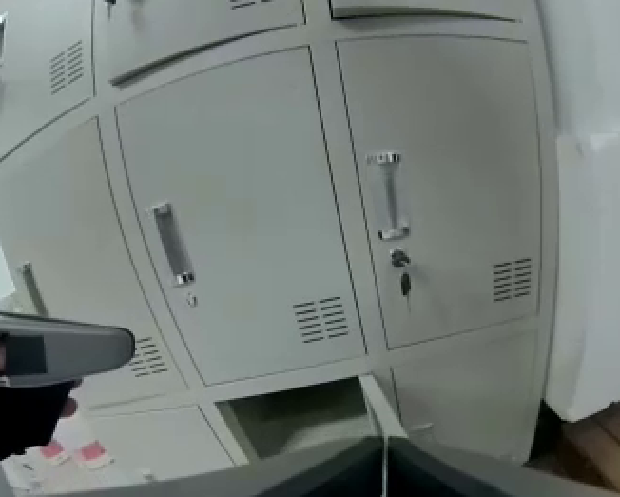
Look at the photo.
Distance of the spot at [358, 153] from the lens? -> The camera is 34.5cm from the spot at [358, 153].
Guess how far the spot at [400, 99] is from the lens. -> Roughly 32.9cm.
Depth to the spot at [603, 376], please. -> Close to 29.0cm.
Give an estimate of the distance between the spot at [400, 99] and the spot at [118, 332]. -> The distance is about 36.1cm.
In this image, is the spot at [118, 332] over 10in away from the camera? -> No
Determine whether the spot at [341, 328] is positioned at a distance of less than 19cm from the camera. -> No
